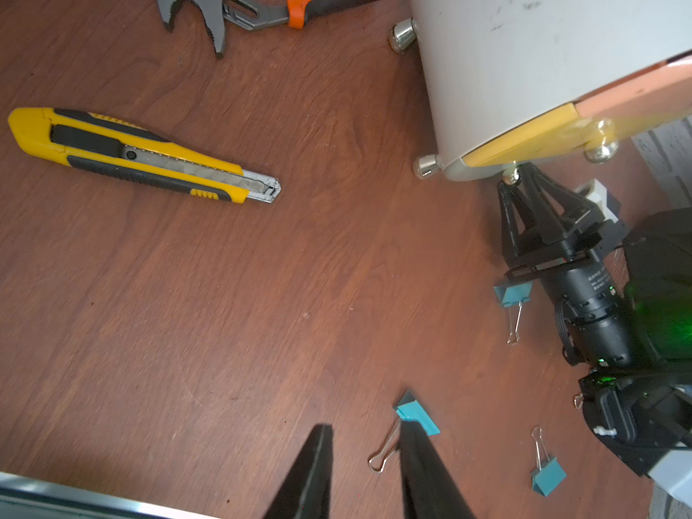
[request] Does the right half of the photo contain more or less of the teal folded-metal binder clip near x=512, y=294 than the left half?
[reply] more
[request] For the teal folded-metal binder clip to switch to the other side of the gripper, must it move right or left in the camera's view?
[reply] left
